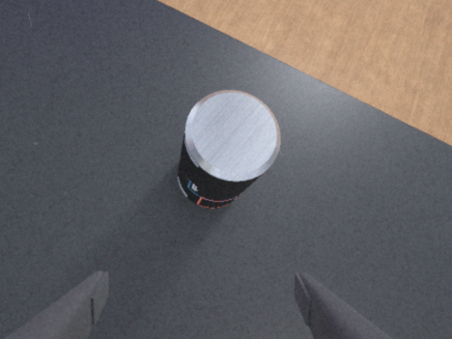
**You're looking through the wrist camera. How would you move to aim straight at the can seen at (x=226, y=147)? Measure in m.**
Translate 0.016 meters right and 0.047 meters up.

**How deep is pixel (x=191, y=21) relative to the fingertips, in the gripper's pointing direction? Measure in m.**
Roughly 0.279 meters.

**By how much should the gripper move forward to bring its tips level with the can seen at (x=226, y=147)? Measure in m.**
Around 0.080 meters to go.

